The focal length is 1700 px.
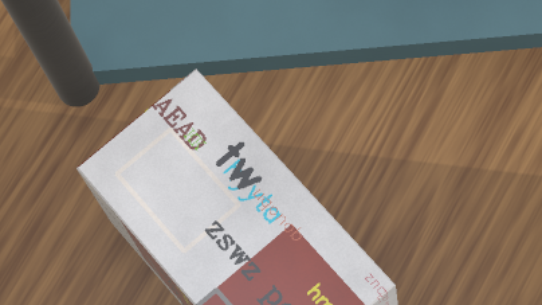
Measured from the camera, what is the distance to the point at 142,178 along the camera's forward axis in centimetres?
71.1

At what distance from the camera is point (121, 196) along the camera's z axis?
709mm

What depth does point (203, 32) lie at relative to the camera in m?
0.800

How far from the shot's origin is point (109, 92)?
814 mm

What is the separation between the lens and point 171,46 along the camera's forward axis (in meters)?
0.800
